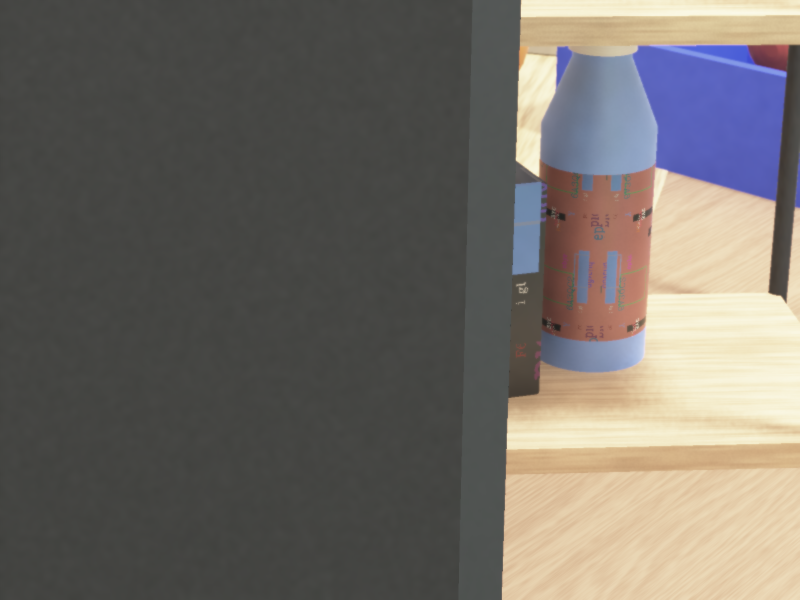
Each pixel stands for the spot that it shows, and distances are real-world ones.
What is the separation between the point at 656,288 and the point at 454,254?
22.75 inches

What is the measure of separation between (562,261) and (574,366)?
0.162 ft

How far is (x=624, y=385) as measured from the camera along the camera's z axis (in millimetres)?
868

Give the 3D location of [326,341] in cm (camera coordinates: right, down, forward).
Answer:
(-1.8, 1.0, 48.2)

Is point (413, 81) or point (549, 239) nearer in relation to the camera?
point (413, 81)

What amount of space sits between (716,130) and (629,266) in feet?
1.076

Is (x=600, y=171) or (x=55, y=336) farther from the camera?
(x=600, y=171)

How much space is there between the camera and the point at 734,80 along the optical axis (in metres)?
1.153

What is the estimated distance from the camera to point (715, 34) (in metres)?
0.749

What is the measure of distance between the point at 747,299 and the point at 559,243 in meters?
0.147

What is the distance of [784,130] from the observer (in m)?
0.947

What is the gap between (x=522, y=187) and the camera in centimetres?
82.0

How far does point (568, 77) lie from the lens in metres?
0.853

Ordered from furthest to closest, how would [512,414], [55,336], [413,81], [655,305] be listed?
1. [655,305]
2. [512,414]
3. [55,336]
4. [413,81]

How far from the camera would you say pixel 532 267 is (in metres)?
0.834

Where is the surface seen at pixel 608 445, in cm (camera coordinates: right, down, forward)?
(8.6, 6.0, 81.0)

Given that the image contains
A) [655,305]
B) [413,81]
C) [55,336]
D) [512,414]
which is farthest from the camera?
[655,305]

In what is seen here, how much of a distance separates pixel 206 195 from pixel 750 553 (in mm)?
337

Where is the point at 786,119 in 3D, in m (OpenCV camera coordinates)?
(0.186, -0.087, 0.944)

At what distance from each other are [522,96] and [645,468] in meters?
0.595

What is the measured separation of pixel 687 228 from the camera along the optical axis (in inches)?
43.58

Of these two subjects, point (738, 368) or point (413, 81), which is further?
point (738, 368)

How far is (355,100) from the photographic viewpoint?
455 millimetres
